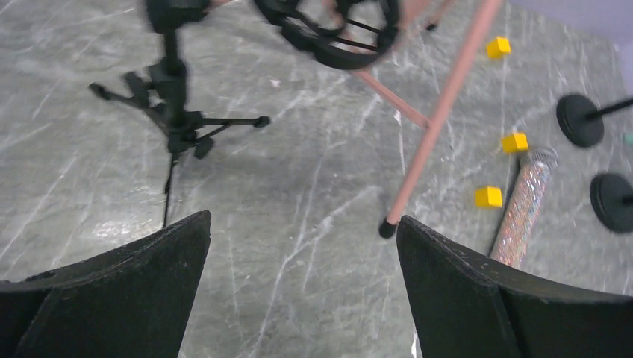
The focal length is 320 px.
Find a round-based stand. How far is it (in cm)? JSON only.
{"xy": [612, 189], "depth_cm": 56.9}
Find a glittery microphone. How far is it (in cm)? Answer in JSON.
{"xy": [537, 160], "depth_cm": 48.1}
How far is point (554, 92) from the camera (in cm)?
60.2
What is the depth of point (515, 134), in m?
0.498
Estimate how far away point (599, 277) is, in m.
0.527
